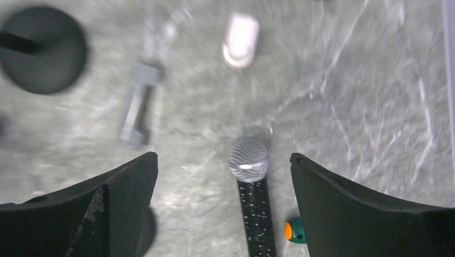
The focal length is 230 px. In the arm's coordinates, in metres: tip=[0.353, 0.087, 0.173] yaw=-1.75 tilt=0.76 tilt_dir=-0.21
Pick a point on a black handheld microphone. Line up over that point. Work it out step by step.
Black handheld microphone: pixel (257, 214)
Spot straight below the gripper: (224, 127)
Gap right in the picture ≈ 0.042 m
Gap up in the picture ≈ -0.110 m
Picture right, in the arm's axes = (cos(yaw), sin(yaw)) = (cos(-1.75), sin(-1.75)) = (-0.178, -0.984)
Picture up, in the arm's axes = (-sin(yaw), cos(yaw)) = (0.984, -0.178)
Move = gap right × picture right + gap up × picture up = 0.042 × (-0.178, -0.984) + (-0.110) × (0.984, -0.178) = (-0.116, -0.022) m
Goal = tip + move = (0.353, 0.087) + (-0.116, -0.022) = (0.237, 0.065) m
Distance to move = √((-0.116)² + (-0.022)²) = 0.118 m
Lined up to begin with (within 0.02 m)? 0.118 ≥ 0.02, so no
